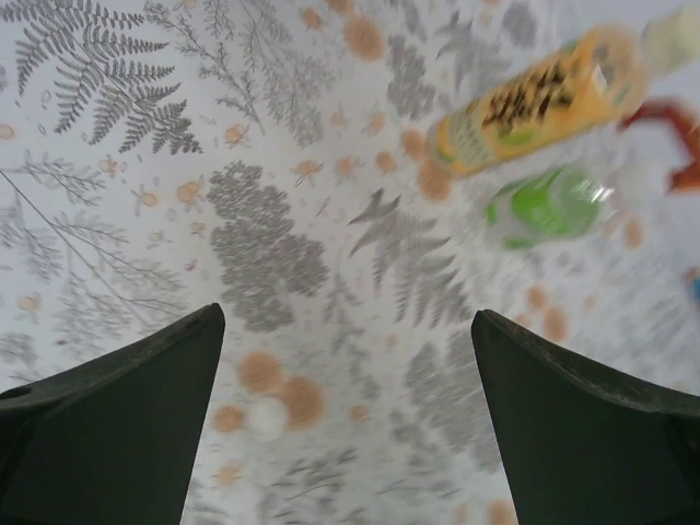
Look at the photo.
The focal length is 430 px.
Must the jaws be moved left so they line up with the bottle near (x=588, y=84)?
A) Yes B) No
B)

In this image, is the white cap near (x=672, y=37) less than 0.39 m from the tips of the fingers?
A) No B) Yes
B)

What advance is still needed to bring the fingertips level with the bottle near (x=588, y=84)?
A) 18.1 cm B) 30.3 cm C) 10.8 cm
A)

